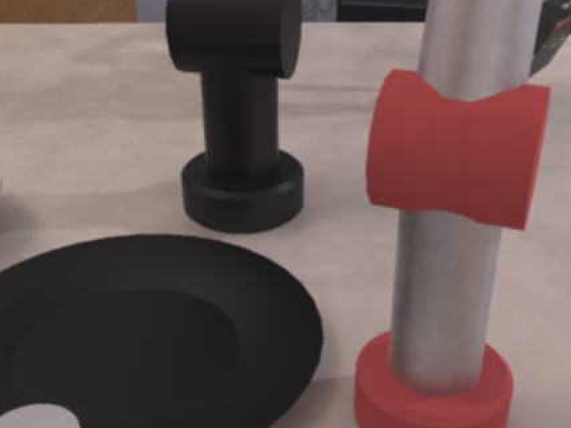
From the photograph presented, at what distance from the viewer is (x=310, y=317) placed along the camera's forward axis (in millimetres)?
459

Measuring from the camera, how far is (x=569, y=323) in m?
0.478

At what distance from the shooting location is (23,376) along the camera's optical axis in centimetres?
43.3

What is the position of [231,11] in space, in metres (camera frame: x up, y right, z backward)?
(0.133, -0.035, -0.512)

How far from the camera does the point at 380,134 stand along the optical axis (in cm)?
31.3

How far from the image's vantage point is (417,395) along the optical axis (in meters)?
0.371

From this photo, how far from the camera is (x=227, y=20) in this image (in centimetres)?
51.3

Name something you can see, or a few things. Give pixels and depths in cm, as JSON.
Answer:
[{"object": "plate", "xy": [125, 351], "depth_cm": 45.2}]

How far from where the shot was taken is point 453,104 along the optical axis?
309 millimetres

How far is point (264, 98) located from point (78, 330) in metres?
0.206

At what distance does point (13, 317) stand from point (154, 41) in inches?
24.42

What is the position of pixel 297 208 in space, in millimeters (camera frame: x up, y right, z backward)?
(4, 10, -594)

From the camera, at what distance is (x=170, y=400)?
1.361 ft
